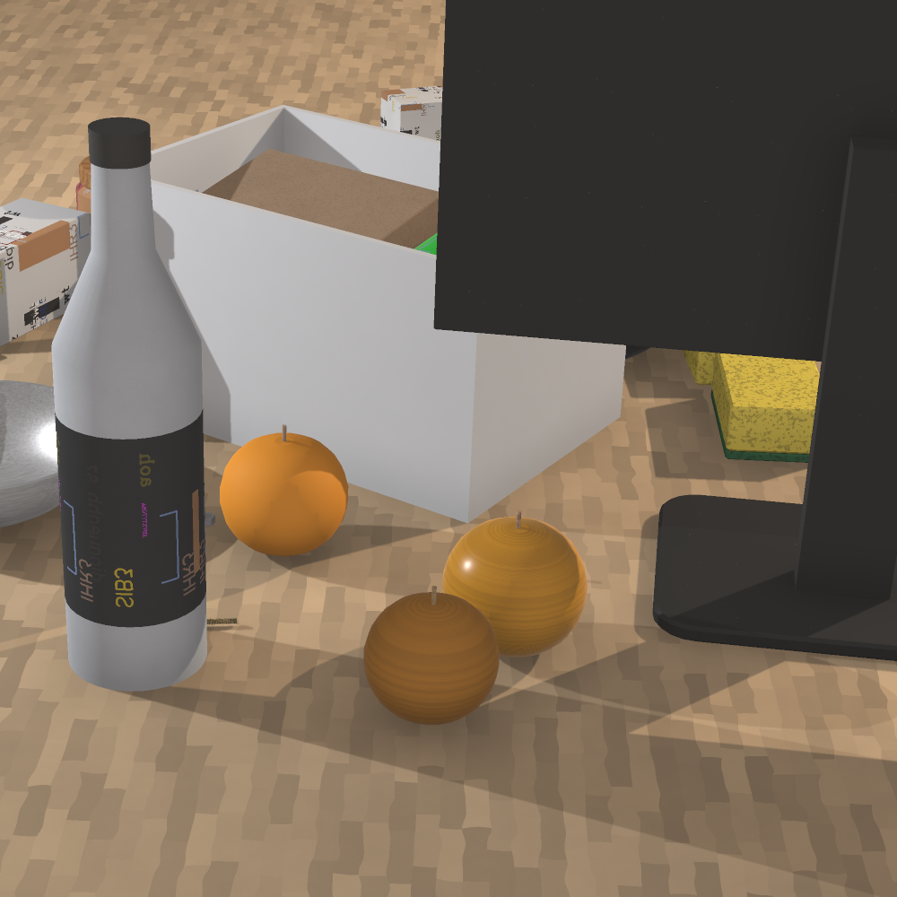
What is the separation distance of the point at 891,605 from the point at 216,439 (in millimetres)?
466

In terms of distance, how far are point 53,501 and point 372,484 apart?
0.208 meters

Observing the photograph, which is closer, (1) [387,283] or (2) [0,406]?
(1) [387,283]

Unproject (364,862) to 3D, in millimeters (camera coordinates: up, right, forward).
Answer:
(-196, -40, 936)

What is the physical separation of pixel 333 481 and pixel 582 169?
23.8 centimetres

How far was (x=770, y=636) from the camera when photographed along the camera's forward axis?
112.0cm

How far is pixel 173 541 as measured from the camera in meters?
1.031

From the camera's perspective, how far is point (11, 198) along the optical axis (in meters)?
1.769

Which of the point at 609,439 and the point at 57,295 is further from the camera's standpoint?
the point at 57,295

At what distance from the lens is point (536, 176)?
1.104 metres

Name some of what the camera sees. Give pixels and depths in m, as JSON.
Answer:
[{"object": "sponge", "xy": [764, 406], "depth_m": 1.329}]

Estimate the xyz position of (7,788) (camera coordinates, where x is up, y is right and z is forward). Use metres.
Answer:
(-0.168, -0.218, 0.978)

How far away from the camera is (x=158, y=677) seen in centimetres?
106.1

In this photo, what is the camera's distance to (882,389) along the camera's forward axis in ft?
3.623

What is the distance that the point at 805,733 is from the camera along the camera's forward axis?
3.440 feet

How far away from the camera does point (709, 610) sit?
44.92 inches

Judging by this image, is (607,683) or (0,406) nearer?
(607,683)

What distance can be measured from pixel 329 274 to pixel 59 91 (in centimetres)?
94.7
